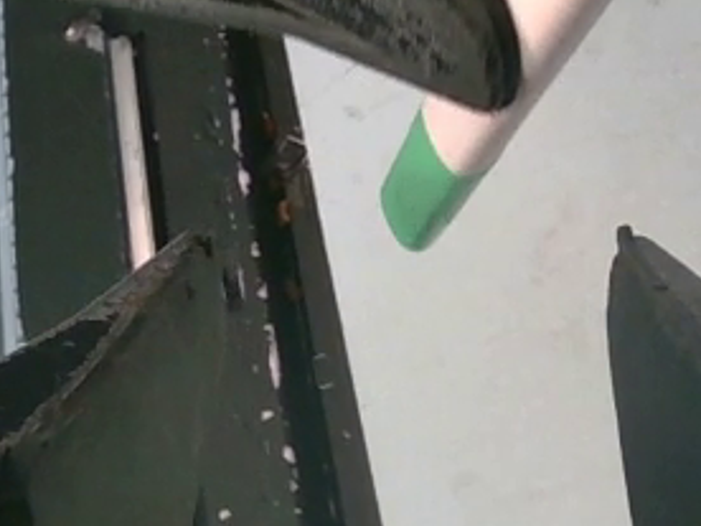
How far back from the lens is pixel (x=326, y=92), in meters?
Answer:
0.441 m
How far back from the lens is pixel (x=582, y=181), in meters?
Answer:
0.381 m
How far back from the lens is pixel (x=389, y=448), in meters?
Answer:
0.397 m
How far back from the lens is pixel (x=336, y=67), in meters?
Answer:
0.441 m
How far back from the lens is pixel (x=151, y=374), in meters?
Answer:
0.109 m
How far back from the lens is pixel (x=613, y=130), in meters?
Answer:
0.380 m
